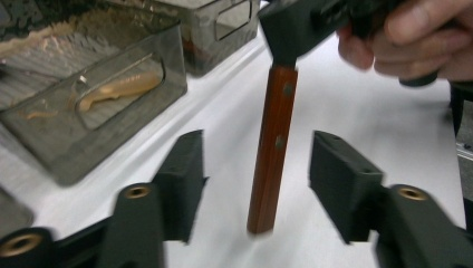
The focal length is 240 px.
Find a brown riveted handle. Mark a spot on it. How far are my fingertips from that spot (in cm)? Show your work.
Where the fingertips would meet: at (257, 150), depth ≈ 11.4 cm
Brown riveted handle: at (282, 75), depth ≈ 11.0 cm
Forward = object depth − fingertip depth = 11.0 − 11.4 = -0.4 cm
Right of the fingertips ≈ 1.1 cm
Down from the fingertips ≈ -3.4 cm
Total distance = √(forward² + right² + down²) = √((-0.4)² + 1.1² + (-3.4)²) = 3.6 cm
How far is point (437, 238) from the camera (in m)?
0.051
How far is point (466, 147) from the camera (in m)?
1.023
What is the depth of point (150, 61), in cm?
20.2
